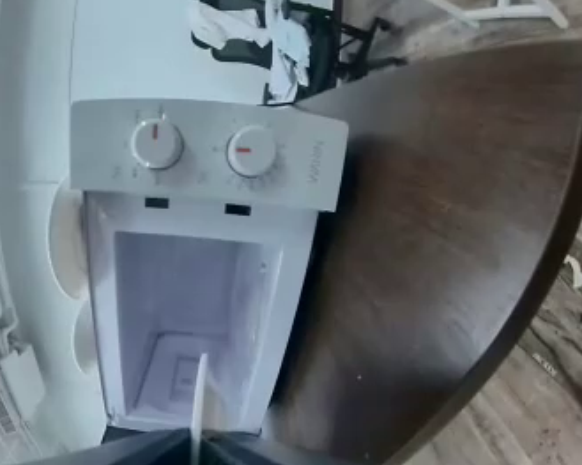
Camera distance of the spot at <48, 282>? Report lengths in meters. 1.863 meters.
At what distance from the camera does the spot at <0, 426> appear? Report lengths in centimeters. 118.0 centimeters.
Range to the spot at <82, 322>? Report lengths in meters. 0.224 meters.
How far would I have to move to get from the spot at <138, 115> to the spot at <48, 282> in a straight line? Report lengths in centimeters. 280.9 centimeters.
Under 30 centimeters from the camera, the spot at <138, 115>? Yes.
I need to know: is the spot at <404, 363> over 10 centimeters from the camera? Yes.
